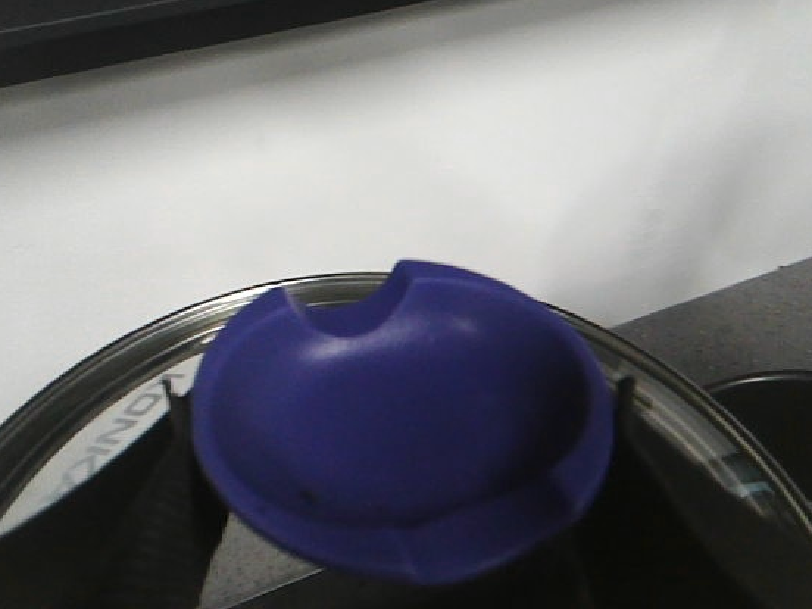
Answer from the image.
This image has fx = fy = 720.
Prompt: Hey, how wide's the deep blue cupped knob? (Unit: cm) Return JSON.
Response: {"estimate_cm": 5.2}

Prompt: Depth to the deep blue cupped knob, please. (Unit: cm) Return JSON.
Response: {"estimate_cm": 10.0}

